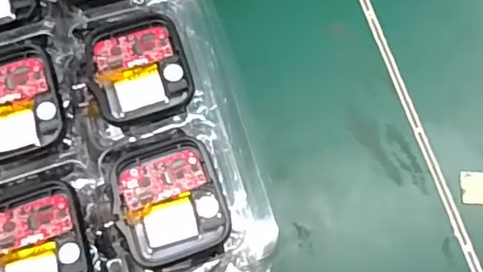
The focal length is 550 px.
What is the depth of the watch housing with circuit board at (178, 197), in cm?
20.3
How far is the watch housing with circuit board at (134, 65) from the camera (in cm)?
22.1
